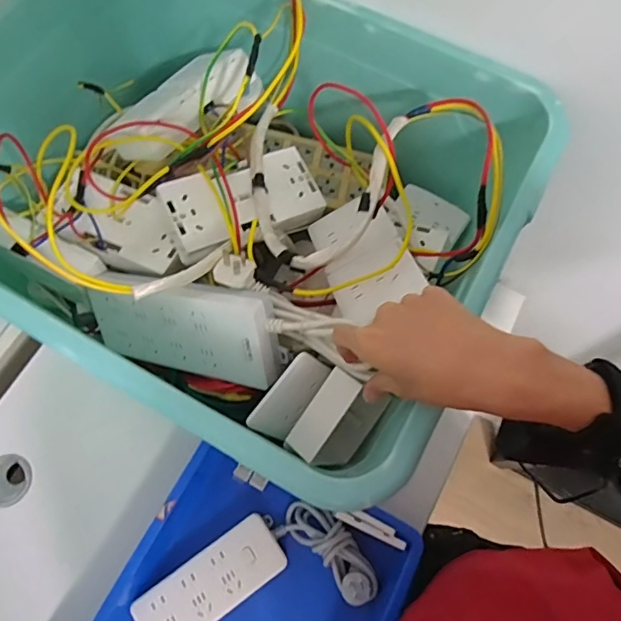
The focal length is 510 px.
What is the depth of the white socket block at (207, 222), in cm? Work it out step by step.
Edge pixels: (167, 227), (314, 180)
Actual size ≈ 17.4 cm
Size in pixels = sqrt((314 - 167)^2 + (227 - 180)^2) = 154 px
Depth = focal length * actual size / size in pixels = 510 * 17.4 / 154 = 57.6 cm
